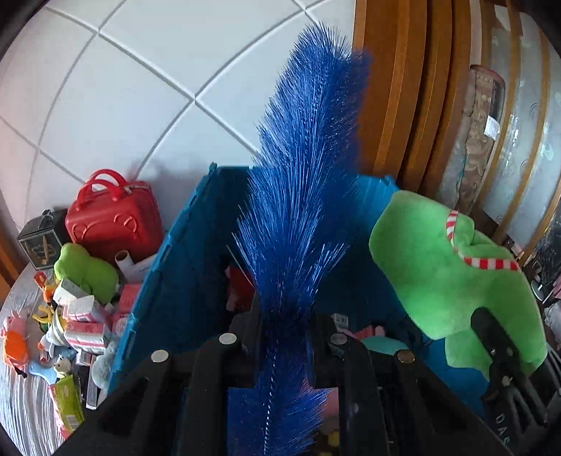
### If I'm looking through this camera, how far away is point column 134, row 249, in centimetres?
About 52.6 cm from the camera.

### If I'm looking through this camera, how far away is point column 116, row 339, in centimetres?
About 33.7 cm from the camera.

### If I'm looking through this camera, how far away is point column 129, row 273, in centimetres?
About 50.2 cm from the camera.

